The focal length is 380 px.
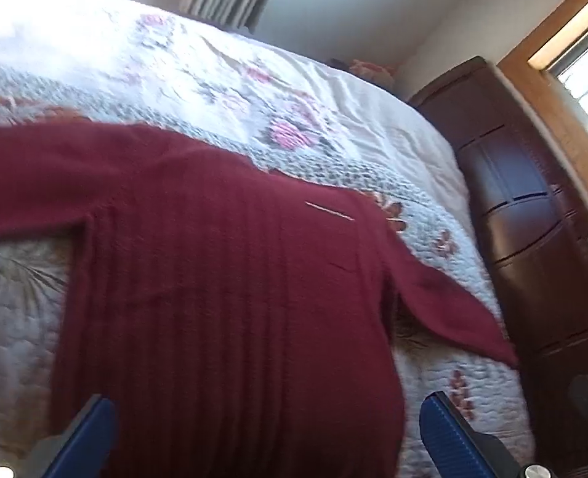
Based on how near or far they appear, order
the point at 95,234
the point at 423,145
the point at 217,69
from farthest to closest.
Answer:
the point at 423,145
the point at 217,69
the point at 95,234

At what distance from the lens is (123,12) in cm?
107.0

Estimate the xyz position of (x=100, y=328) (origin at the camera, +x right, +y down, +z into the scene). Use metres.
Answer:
(-0.181, 0.080, 0.314)

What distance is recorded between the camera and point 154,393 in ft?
1.01

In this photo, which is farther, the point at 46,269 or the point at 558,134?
the point at 558,134

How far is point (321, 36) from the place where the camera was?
78.56 inches

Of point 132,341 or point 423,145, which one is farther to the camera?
point 423,145

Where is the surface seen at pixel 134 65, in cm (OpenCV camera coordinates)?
(-44.3, -51.5, 93.9)

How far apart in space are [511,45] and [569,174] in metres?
0.81

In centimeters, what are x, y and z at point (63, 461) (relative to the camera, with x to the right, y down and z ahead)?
(-6.0, 5.6, 7.2)

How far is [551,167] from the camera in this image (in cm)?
117.3

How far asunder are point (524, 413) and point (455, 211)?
733mm

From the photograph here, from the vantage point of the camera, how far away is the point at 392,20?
195.3 cm

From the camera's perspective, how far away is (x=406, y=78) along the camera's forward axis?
216.6 cm

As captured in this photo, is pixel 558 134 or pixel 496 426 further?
pixel 558 134

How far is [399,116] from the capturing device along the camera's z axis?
1357mm

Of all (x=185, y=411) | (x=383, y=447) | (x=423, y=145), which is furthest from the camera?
(x=423, y=145)

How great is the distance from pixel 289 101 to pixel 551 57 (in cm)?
133.2

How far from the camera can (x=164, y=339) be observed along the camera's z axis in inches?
13.17

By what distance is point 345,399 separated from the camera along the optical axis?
420 millimetres

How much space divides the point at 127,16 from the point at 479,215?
1.48m

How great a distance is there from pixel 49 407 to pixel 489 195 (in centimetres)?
149.4

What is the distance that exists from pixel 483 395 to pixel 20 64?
1.35 meters
